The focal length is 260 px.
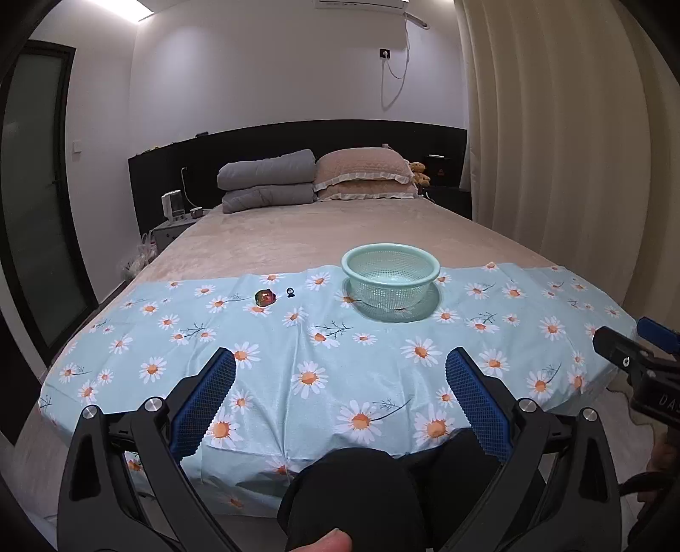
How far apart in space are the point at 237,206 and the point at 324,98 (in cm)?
113.8

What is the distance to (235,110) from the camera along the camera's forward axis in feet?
5.531

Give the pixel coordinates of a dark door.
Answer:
[34, 191]

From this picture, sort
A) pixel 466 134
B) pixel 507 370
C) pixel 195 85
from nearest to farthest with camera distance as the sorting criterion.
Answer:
pixel 507 370, pixel 195 85, pixel 466 134

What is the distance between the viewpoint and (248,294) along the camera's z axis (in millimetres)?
586

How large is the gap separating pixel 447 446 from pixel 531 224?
1.535 meters

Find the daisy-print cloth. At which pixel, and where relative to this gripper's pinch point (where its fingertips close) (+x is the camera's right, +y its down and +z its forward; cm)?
(340,353), offset (0.3, 8.8, 27.7)

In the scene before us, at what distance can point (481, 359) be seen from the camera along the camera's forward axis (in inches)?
14.64

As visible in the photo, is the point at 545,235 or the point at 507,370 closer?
the point at 507,370

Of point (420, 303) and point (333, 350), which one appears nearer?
point (333, 350)

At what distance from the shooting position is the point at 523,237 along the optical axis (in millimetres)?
1350

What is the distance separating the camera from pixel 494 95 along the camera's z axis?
1.258 m

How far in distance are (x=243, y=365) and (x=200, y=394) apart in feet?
1.073

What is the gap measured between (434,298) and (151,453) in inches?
22.17

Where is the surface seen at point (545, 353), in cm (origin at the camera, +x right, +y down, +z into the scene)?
(37.5, 14.2, 35.1)

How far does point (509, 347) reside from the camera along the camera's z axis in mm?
381

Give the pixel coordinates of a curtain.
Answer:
[553,149]

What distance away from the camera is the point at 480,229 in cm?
104.5

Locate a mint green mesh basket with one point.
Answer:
[390,275]

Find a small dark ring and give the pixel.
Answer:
(290,291)

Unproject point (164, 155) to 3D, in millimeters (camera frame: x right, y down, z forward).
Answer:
(-1481, -1029, 1681)

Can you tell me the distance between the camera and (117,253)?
1581 mm
